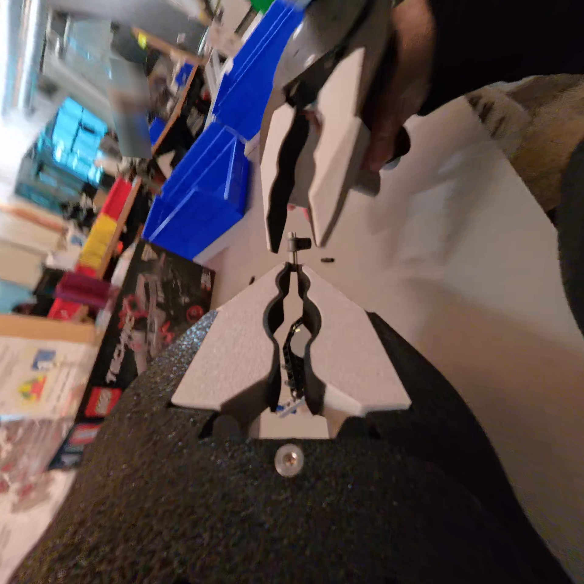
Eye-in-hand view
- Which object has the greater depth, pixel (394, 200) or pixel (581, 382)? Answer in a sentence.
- Comparing how far pixel (394, 200) and pixel (581, 382) are from the camera, the farther is pixel (394, 200).
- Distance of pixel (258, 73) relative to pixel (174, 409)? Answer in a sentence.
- Between pixel (174, 409) and pixel (258, 73), the distance is 65.2 centimetres.
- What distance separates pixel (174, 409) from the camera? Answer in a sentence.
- The distance between the lens and pixel (174, 409) is 6.3 centimetres.
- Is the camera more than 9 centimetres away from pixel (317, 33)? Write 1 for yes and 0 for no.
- 1
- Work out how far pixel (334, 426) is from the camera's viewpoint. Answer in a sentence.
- The distance between the lens and pixel (334, 426) is 7.5 centimetres.
